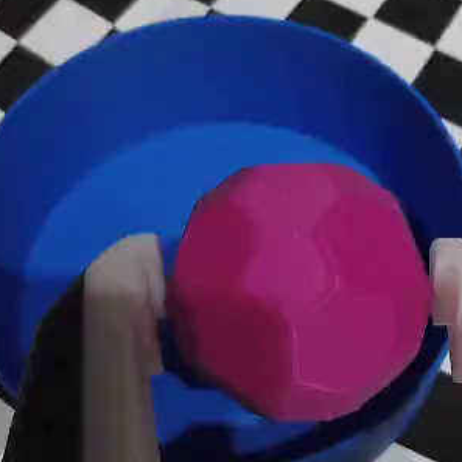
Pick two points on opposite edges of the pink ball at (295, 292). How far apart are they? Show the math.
Physical size ≈ 3.8 cm
Edge pixels: (167, 292), (430, 292)
Size in the image = 430 - 167 = 263 px
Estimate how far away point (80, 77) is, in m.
0.182
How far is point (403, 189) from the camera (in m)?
0.194
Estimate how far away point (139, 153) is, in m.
0.209
